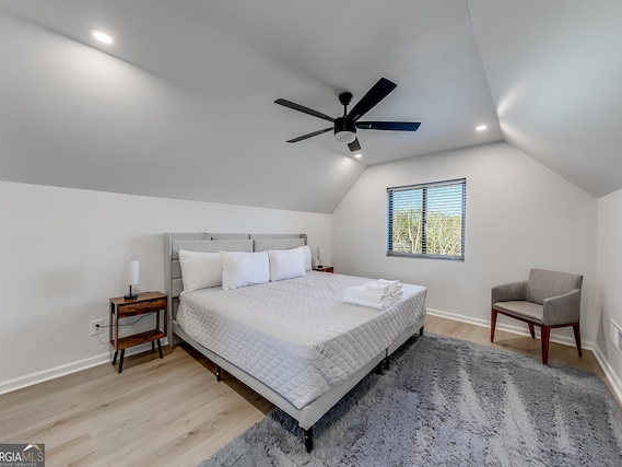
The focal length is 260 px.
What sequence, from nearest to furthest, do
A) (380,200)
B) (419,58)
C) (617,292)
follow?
(419,58) → (617,292) → (380,200)

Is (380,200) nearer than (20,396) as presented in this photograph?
No

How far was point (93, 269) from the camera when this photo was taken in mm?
2717

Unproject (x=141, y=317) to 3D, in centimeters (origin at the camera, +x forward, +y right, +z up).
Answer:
(299, -186, -93)

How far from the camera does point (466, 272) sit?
3.64 meters

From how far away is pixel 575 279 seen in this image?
2.64m

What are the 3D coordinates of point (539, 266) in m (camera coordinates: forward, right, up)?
(3.08, 2.86, -0.41)

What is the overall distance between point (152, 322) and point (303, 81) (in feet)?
9.85

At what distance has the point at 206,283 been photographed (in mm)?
3059

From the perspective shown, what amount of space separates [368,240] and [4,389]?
4.49 metres

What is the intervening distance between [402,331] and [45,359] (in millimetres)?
3327

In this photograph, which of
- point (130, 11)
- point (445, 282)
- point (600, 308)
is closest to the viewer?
point (130, 11)

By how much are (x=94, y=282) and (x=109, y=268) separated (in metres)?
0.18

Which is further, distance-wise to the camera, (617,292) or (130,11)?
(617,292)

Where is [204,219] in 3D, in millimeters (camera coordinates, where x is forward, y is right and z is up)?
(3571, -1400, 188)

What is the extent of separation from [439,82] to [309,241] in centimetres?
345

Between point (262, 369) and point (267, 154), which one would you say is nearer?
point (262, 369)

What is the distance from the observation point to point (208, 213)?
11.8ft

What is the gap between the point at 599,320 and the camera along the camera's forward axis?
2633 mm

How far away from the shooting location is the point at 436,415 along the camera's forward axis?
1841mm

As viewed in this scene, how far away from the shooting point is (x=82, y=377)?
8.21 feet

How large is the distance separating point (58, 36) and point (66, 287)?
2.07 metres

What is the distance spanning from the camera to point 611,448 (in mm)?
1499
